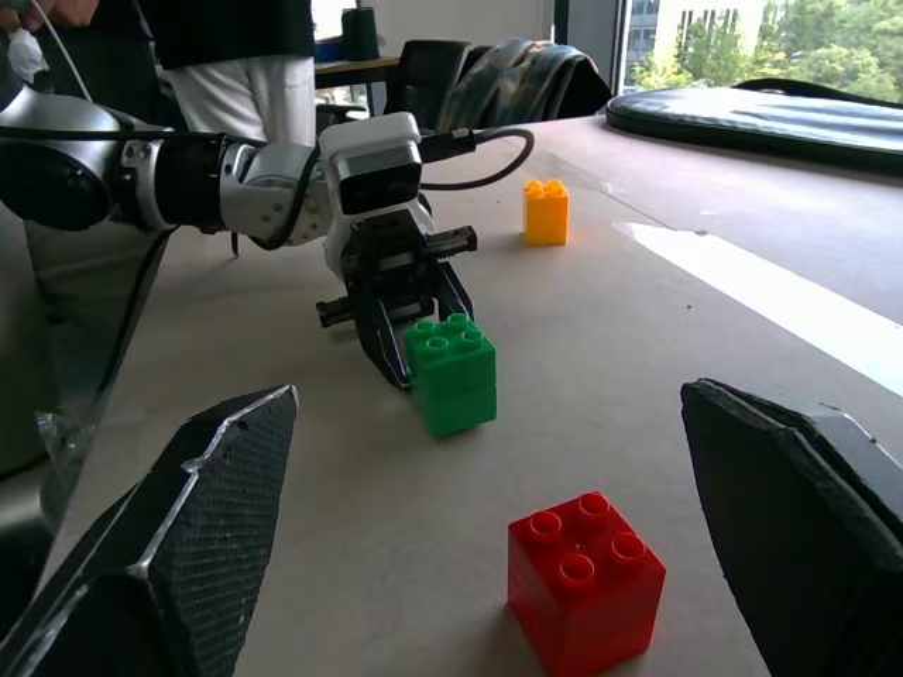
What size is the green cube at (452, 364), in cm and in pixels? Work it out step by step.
Actual size ≈ 4.8 cm
Edges: (446, 320), (462, 430)
Size in the image = sqrt((462 - 446)^2 + (430 - 320)^2) = 111 px
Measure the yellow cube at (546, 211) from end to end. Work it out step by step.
Actual size ≈ 4.5 cm
Edges: (546, 184), (546, 244)
Size in the image = 244 - 184 = 60 px
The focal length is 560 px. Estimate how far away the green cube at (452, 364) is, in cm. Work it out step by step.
Depth = focal length * actual size / size in the image = 560 * 4.8 / 111 = 24.2 cm
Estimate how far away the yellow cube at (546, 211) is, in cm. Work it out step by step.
Depth = focal length * actual size / size in the image = 560 * 4.5 / 60 = 42.0 cm
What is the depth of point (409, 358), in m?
0.242
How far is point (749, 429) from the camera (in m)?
0.077
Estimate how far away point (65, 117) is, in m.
0.329
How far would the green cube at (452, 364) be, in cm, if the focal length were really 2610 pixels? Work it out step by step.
Depth = focal length * actual size / size in the image = 2610 * 4.8 / 111 = 112.9 cm
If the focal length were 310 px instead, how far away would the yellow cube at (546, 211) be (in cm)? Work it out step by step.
Depth = focal length * actual size / size in the image = 310 * 4.5 / 60 = 23.2 cm
